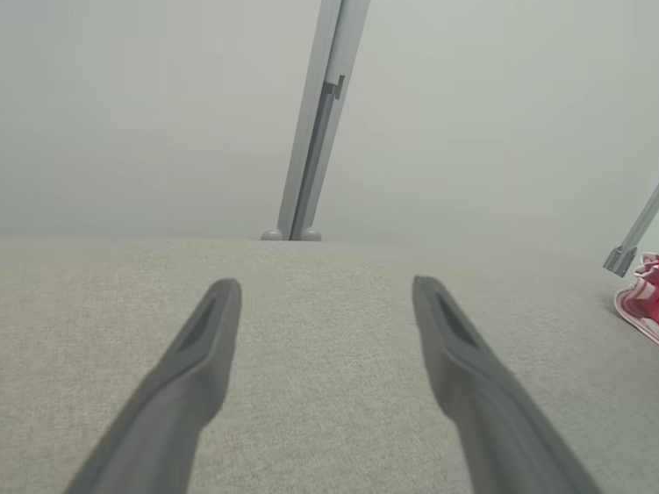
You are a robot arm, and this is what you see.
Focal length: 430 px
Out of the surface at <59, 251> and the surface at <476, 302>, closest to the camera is the surface at <59, 251>.
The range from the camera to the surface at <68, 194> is 57.5 centimeters.
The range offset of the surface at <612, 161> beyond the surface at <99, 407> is 80.2 centimeters.
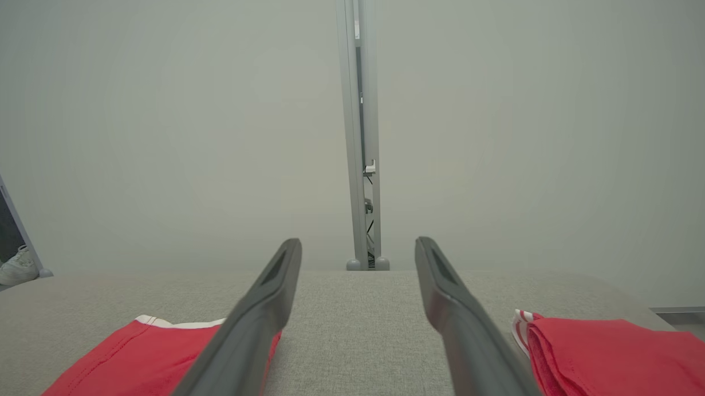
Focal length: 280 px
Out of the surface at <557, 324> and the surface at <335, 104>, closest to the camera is the surface at <557, 324>.
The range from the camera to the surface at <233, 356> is 6.3 centimeters.
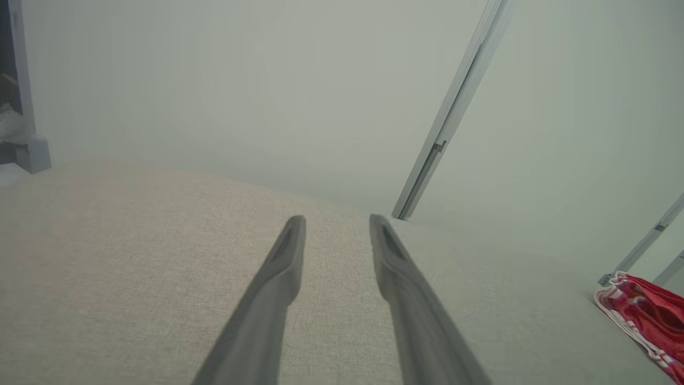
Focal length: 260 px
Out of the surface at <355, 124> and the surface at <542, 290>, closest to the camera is the surface at <542, 290>.
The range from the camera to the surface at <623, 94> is 71.2 centimeters.
